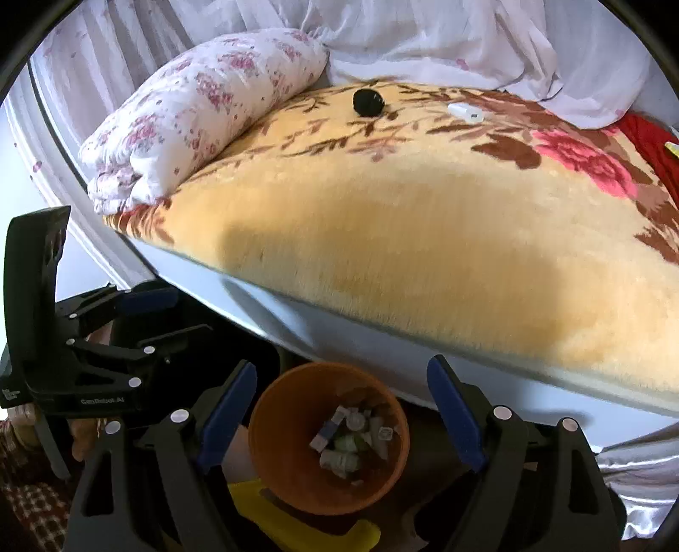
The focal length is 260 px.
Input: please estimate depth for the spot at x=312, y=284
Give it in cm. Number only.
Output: 21
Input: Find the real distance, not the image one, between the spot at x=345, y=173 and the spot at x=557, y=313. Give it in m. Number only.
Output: 0.22
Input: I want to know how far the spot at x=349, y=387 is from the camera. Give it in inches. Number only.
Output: 20
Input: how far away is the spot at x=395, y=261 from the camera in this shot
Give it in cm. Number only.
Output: 17
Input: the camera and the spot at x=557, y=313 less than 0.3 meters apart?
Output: Yes.
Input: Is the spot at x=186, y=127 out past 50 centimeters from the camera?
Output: No.
